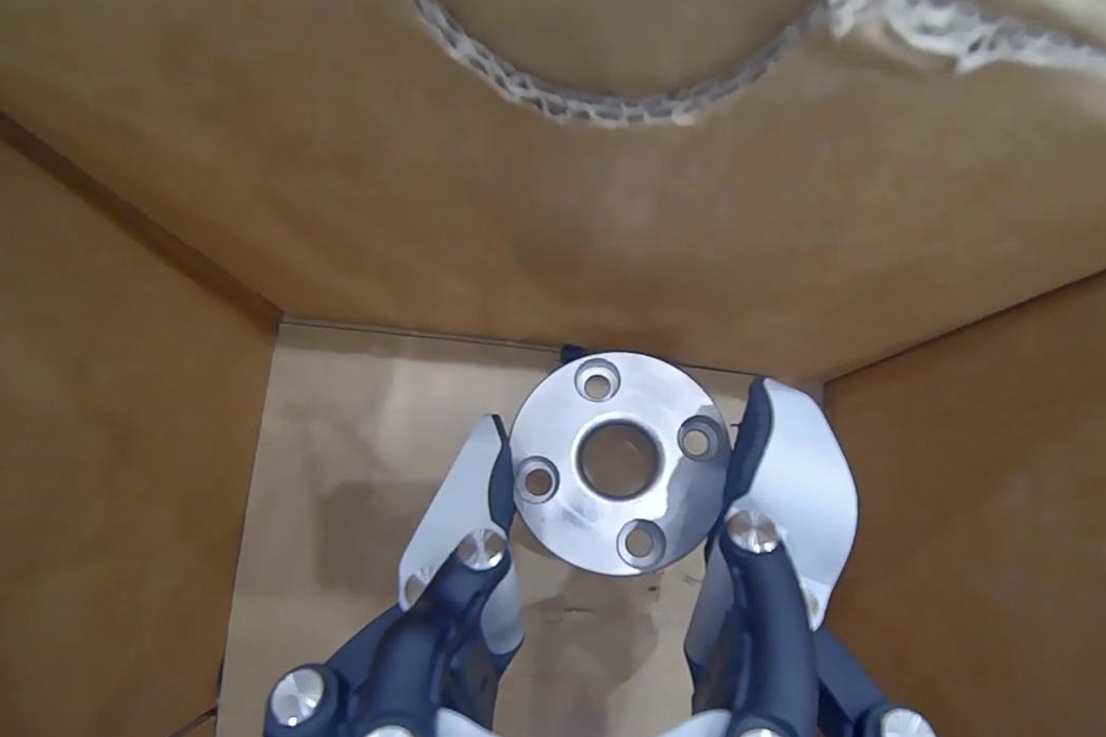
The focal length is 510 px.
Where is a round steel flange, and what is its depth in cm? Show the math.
Pixel: (629, 511)
Opposite edges: (620, 353), (620, 575)
Size in the image = 575 − 353 = 222 px
True size ≈ 5.2 cm
Distance from the camera = focal length × true size / size in the image = 510 × 5.2 / 222 = 11.9 cm
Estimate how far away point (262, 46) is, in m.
0.067
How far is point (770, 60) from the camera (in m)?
0.062
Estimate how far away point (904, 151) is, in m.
0.074
